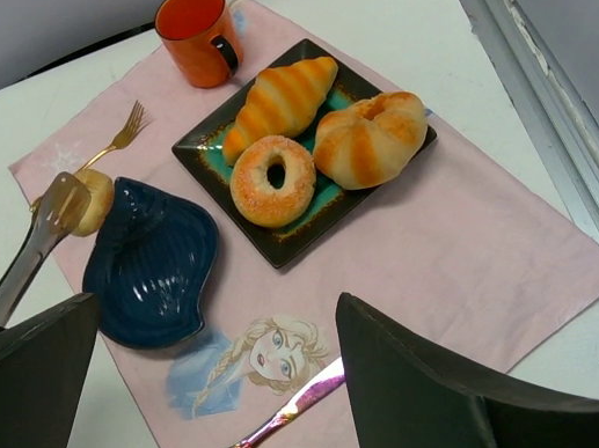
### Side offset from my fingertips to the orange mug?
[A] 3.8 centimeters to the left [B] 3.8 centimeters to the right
A

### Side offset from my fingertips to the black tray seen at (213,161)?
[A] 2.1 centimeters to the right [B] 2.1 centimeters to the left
B

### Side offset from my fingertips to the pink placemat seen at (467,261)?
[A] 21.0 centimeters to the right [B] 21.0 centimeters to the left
A

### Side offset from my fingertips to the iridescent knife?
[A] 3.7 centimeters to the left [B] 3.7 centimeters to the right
B

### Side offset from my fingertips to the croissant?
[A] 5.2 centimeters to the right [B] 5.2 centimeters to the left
A

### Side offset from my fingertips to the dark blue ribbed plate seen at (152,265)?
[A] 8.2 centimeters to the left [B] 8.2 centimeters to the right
A

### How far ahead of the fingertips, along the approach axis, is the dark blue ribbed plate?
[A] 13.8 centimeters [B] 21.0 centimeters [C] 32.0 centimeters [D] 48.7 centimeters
B

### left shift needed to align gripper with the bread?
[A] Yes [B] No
A

